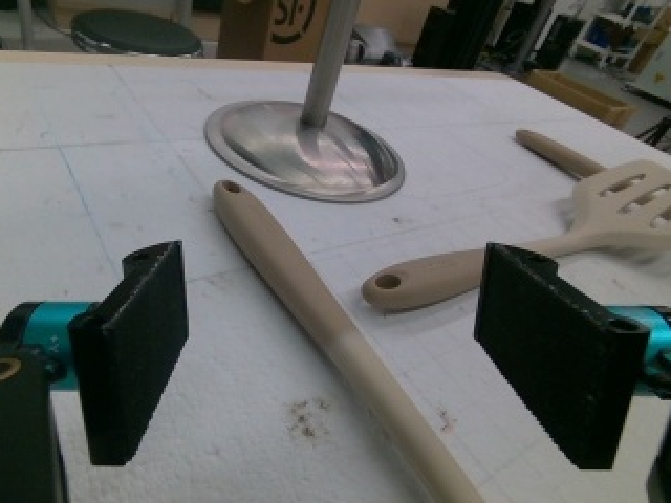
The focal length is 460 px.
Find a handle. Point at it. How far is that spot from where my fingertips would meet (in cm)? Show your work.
Where the fingertips would meet: pixel (328, 281), depth ~ 11.4 cm
Handle: pixel (271, 252), depth ~ 20.6 cm
Ahead = object depth - fingertip depth = 20.6 - 11.4 = 9.2 cm
Right of the fingertips ~ -1.8 cm
Down from the fingertips ~ -0.7 cm
Distance = sqrt(ahead**2 + right**2 + down**2) = sqrt(9.2**2 + (-1.8)**2 + (-0.7)**2) = 9.4 cm
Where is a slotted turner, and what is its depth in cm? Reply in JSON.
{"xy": [642, 208], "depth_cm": 31.8}
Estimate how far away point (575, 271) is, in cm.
28.6
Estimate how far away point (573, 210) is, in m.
0.357
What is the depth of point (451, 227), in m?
0.292
